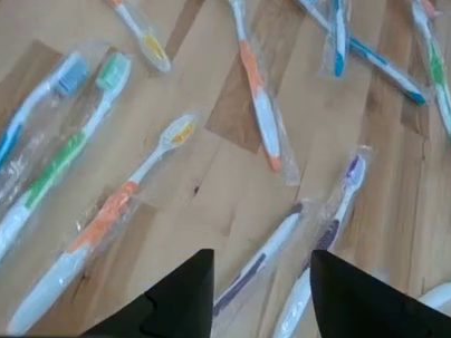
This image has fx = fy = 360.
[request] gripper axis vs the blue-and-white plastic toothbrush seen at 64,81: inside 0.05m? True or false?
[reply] false
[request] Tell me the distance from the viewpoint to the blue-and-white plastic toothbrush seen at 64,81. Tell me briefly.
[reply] Around 0.24m.
